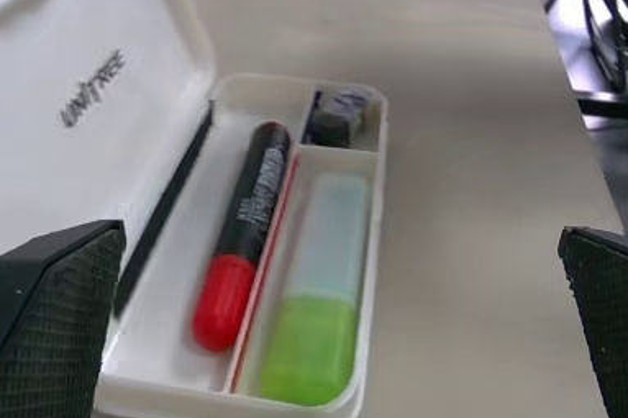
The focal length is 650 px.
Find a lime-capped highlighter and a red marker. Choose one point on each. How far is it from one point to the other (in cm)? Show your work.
Lime-capped highlighter: pixel (307, 368), depth ≈ 17.8 cm
Red marker: pixel (245, 228), depth ≈ 22.1 cm
Offset across the image ≈ 4.2 cm
Depth offset = 22.1 − 17.8 = 4.3 cm
Straight-line distance = √(offset across the image² + depth offset²) = √(4.2² + 4.3²) = 6.0 cm
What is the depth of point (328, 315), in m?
0.192
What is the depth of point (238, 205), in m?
0.232
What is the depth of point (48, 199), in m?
0.185
